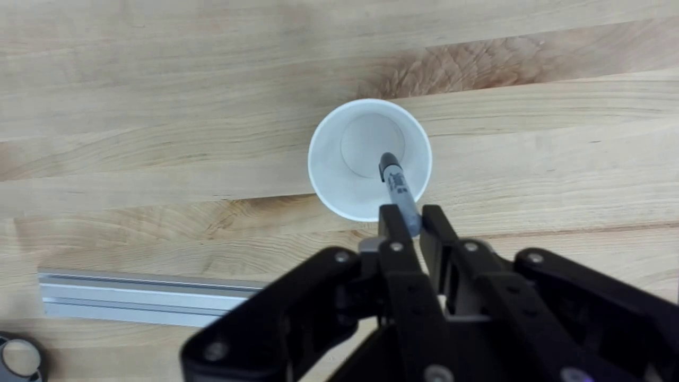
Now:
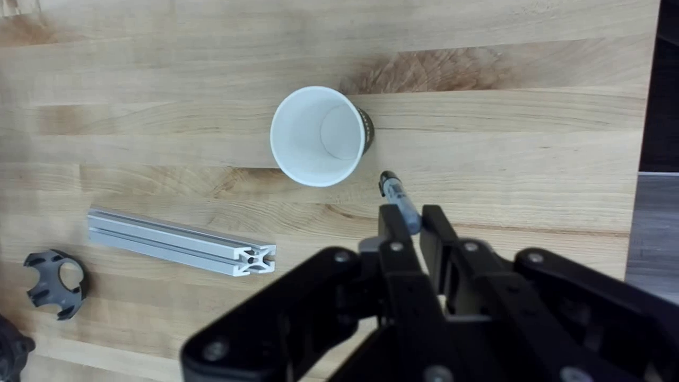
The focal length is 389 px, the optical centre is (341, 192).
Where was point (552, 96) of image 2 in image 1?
[601, 86]
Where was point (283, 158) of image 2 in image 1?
[324, 192]
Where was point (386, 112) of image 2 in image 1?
[417, 118]
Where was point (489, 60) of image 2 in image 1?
[531, 50]
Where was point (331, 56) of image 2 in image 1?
[344, 57]
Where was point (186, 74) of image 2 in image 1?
[154, 92]
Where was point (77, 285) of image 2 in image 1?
[35, 370]
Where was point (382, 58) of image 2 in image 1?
[407, 56]
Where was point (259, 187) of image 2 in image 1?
[266, 219]
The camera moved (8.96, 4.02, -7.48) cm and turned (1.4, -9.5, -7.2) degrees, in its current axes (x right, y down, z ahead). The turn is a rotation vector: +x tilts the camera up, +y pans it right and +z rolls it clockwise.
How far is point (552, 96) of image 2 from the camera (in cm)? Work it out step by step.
Same point in image 1: (601, 86)
Lens distortion: small
With the camera's turn undone = (601, 86) rotated by (-1.4, 9.5, 7.2) degrees = (718, 124)
Shift in x = 718 - 552 = 166 px
Pixels from centre = 718 - 341 = 377 px
Depth = (focal length * move right - pixels from centre * move ahead) / shift = (389 * 8.96 - 377 * (-7.48)) / 166 = (3485.44 - (-2819.96)) / 166 = 6305.4 / 166 = 38.0 cm
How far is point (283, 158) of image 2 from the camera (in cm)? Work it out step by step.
Same point in image 1: (324, 192)
Lens distortion: small
With the camera's turn undone = (324, 192) rotated by (-1.4, 9.5, 7.2) degrees = (388, 203)
Shift in x = 388 - 283 = 105 px
Pixels from centre = 388 - 341 = 47 px
Depth = (focal length * move right - pixels from centre * move ahead) / shift = (389 * 8.96 - 47 * (-7.48)) / 105 = (3485.44 - (-351.56)) / 105 = 3837 / 105 = 36.5 cm
